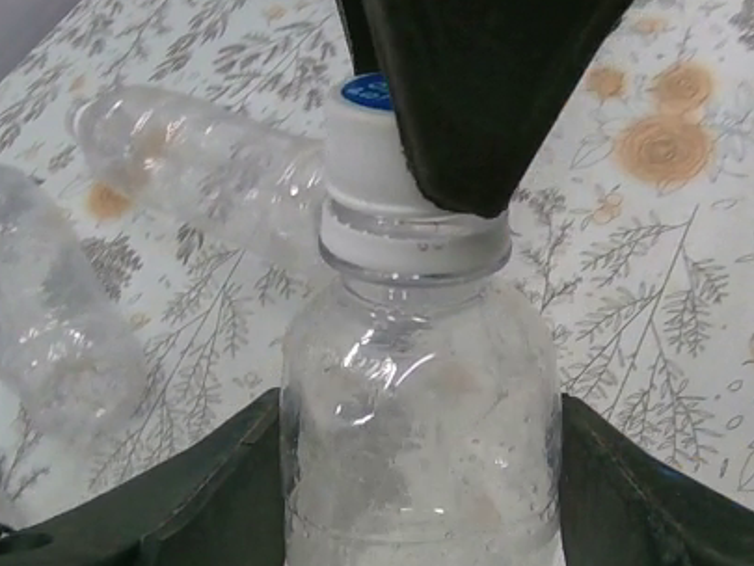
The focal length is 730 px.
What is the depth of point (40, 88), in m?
0.51
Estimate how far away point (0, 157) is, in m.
0.49
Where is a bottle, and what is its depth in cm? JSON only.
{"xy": [421, 399], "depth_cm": 11.5}
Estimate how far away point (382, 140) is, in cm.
10.3
